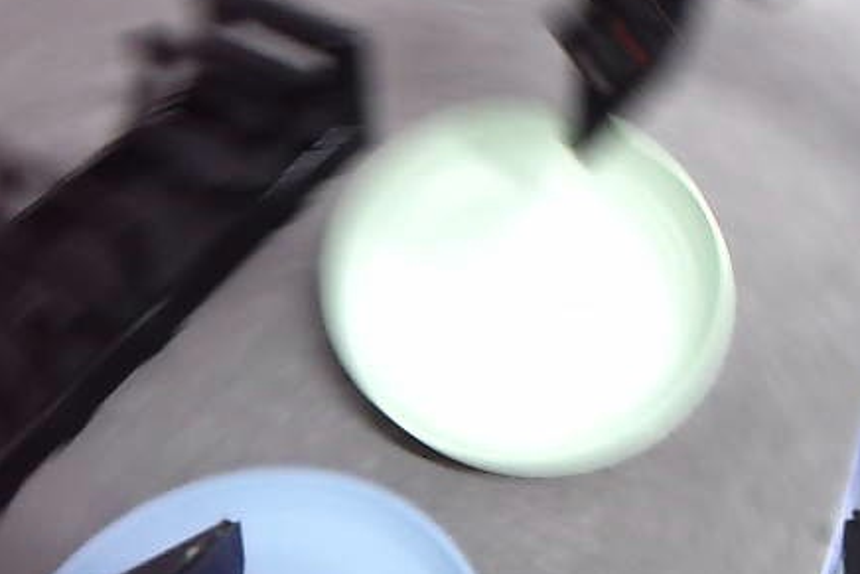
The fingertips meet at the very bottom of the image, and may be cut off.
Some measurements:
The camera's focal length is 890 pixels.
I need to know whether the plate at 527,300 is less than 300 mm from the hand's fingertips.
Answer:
no
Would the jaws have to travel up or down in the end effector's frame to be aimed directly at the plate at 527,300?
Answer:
down
